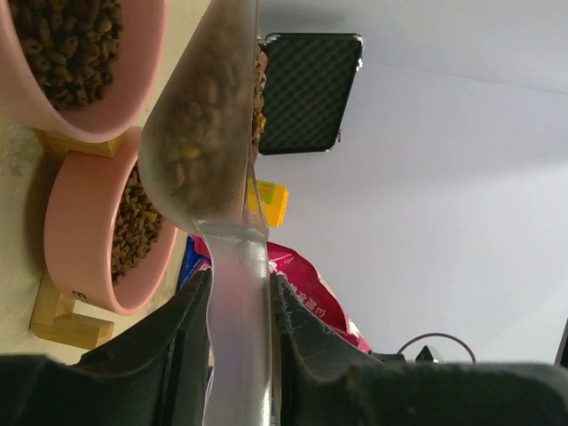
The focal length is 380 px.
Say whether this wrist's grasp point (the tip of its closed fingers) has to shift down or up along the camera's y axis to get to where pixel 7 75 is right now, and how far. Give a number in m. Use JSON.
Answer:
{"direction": "up", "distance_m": 0.069}

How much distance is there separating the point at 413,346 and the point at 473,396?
1136mm

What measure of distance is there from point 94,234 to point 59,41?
9.4cm

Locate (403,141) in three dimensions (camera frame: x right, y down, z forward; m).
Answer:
(0.313, -0.188, 1.027)

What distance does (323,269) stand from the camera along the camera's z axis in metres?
1.055

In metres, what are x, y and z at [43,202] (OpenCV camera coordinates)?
(-0.144, -0.006, 0.218)

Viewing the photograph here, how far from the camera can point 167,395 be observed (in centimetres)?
6.9

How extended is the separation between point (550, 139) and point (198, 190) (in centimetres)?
116.0

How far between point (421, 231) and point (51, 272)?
969 millimetres

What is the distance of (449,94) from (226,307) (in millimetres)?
1054

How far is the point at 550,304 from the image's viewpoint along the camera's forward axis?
3.441ft

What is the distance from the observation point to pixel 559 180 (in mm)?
1026

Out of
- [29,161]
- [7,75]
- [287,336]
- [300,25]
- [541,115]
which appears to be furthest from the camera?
[541,115]

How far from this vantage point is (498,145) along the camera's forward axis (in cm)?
102.3

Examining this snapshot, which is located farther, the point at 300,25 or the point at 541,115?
the point at 541,115

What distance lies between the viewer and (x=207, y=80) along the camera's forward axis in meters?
0.124

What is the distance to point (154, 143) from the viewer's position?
124 millimetres

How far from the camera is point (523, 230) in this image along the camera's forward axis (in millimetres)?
1036

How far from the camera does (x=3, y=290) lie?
19.9 cm

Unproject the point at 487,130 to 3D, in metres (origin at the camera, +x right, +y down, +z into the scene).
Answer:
(0.529, -0.214, 1.022)

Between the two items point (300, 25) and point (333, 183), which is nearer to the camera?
point (300, 25)

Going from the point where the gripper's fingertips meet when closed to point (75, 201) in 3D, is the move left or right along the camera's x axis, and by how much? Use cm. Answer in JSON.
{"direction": "left", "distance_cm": 9.5}

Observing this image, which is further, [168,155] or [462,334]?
[462,334]

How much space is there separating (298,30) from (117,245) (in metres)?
0.740

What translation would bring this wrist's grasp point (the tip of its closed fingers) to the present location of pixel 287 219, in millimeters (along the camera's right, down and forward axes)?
(23, -7, 899)

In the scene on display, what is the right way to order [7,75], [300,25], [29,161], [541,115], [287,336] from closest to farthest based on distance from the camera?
1. [287,336]
2. [7,75]
3. [29,161]
4. [300,25]
5. [541,115]

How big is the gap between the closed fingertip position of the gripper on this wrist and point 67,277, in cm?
12.5
